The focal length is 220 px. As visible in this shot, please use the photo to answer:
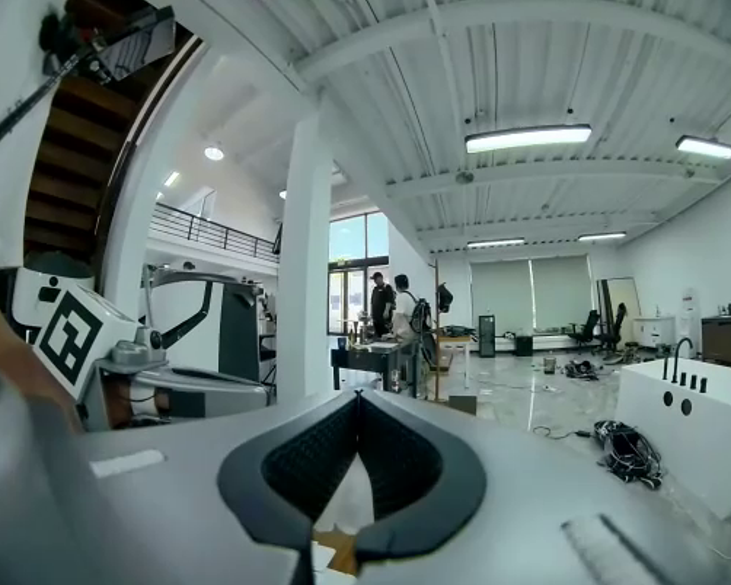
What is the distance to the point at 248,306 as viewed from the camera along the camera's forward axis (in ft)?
4.26

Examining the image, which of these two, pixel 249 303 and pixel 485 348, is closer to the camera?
pixel 249 303

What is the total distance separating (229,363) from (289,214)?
981mm

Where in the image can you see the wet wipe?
(344,495)

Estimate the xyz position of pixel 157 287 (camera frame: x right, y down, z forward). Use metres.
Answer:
(-1.138, -0.017, 0.932)

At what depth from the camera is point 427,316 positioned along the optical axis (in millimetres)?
2735

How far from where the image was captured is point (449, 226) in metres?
4.09

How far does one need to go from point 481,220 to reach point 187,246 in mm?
7272

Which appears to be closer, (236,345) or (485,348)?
(236,345)

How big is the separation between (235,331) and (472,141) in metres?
2.24

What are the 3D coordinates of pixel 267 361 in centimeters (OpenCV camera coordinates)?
(-96.6, 69.1, 201.6)

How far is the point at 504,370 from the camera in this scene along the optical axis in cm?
345.4

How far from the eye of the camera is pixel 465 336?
3.06 meters

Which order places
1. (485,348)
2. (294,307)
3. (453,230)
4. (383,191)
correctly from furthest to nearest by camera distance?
(485,348), (453,230), (383,191), (294,307)

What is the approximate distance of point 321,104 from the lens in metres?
1.33

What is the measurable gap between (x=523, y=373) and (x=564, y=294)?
203.8 centimetres

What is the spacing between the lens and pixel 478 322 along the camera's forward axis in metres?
4.62

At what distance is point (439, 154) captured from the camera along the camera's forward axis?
2.14m
